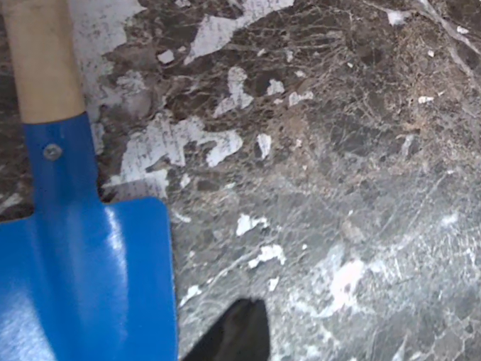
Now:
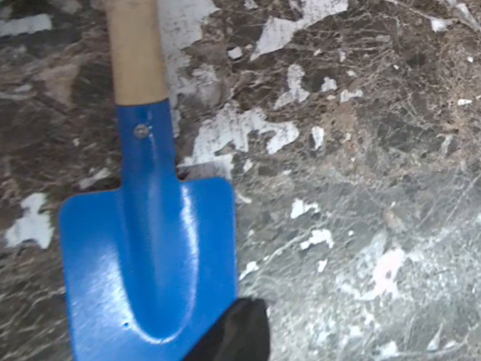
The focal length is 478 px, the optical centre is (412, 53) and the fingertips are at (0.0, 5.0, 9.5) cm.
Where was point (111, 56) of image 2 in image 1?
[13, 67]
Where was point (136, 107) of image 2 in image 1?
[45, 125]
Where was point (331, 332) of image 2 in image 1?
[286, 355]
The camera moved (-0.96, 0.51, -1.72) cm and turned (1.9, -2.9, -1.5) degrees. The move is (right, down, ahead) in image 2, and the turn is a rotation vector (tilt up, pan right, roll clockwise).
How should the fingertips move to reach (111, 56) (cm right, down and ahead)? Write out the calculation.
In image 1: (13, 67)
Lens distortion: small
Without the rotation = (13, 67) rotated by (-1.9, 2.9, 1.5) degrees = (52, 72)
Parallax in x = 52 − 111 = -59 px
Pixels from centre = 52 − 412 = -360 px
Depth = (focal length × move right − pixels from centre × move ahead) ÷ parallax = (478 × (-0.96) − (-360) × (-1.72)) ÷ (-59) = (-458.88 − 619.2) ÷ (-59) = -1078.08 ÷ (-59) = 18.3 cm
Right of the camera = (x − centre x) × depth ÷ focal length = (111 − 412) × 18.3 ÷ 478 = -11.5 cm
Down from the camera = (y − centre y) × depth ÷ focal length = (56 − 53) × 18.3 ÷ 478 = 0.1 cm
From the fingertips = (right, down, depth) − fingertips = (-11.5, 0.1, 18.3) − (0.0, 5.0, 9.5) = (-11.5, -4.9, 8.8) cm
Between the fingers? no
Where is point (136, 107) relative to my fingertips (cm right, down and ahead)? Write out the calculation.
In image 1: (45, 125)
Lens distortion: small
Without the rotation = (45, 125) rotated by (-1.9, 2.9, 1.5) degrees = (78, 129)
Parallax in x = 78 − 136 = -58 px
Pixels from centre = 78 − 412 = -334 px
Depth = (focal length × move right − pixels from centre × move ahead) ÷ parallax = (478 × (-0.96) − (-334) × (-1.72)) ÷ (-58) = (-458.88 − 574.48) ÷ (-58) = -1033.36 ÷ (-58) = 17.8 cm
Right of the camera = (x − centre x) × depth ÷ focal length = (136 − 412) × 17.8 ÷ 478 = -10.3 cm
Down from the camera = (y − centre y) × depth ÷ focal length = (107 − 53) × 17.8 ÷ 478 = 2.0 cm
From the fingertips = (right, down, depth) − fingertips = (-10.3, 2.0, 17.8) − (0.0, 5.0, 9.5) = (-10.3, -3.0, 8.3) cm
Between the fingers? no
